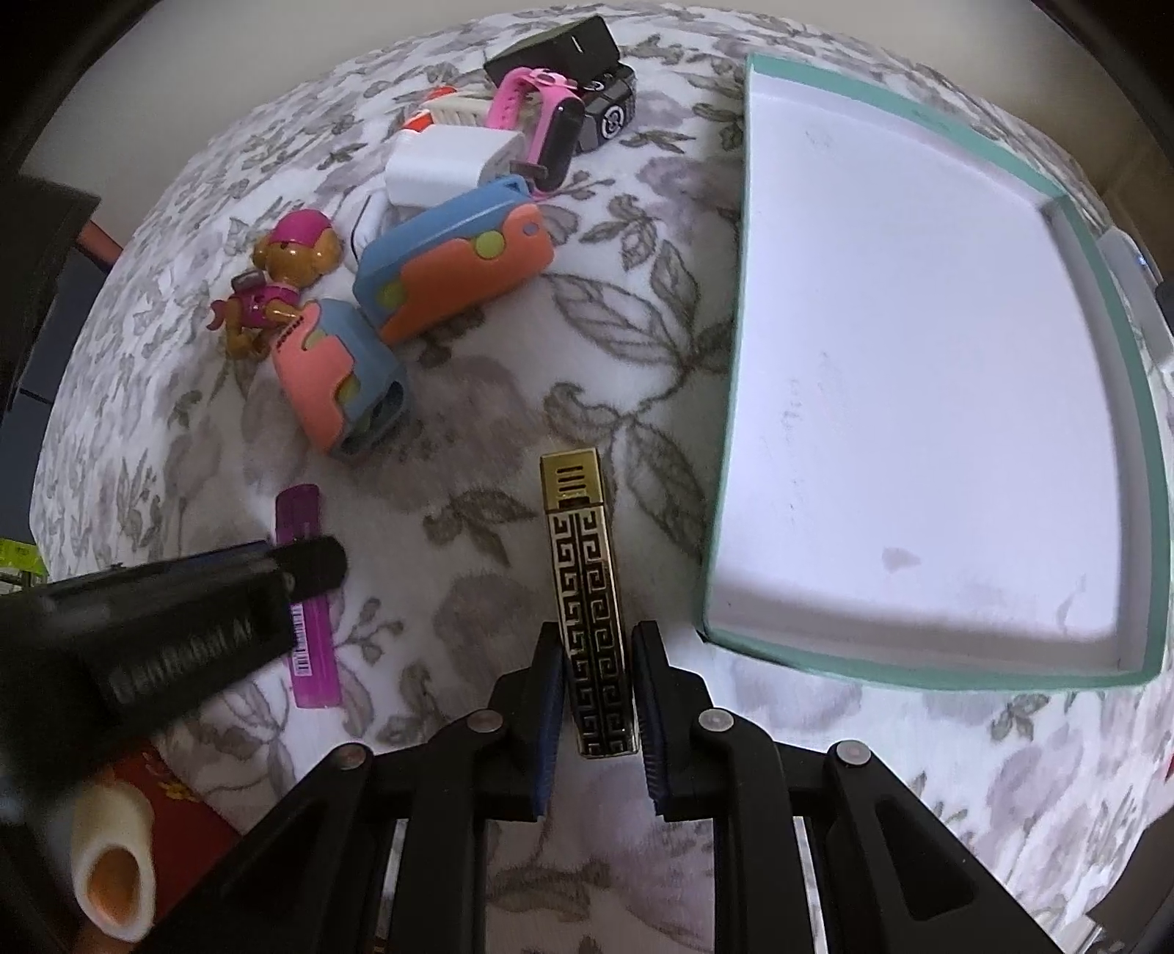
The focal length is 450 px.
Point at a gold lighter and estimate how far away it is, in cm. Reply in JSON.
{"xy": [572, 481], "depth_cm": 11.2}
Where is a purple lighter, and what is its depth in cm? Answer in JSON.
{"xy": [299, 505], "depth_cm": 13.7}
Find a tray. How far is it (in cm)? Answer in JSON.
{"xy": [943, 494], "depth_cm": 11.6}
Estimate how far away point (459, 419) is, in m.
0.14
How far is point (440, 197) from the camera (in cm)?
12.9
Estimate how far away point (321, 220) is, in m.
0.15
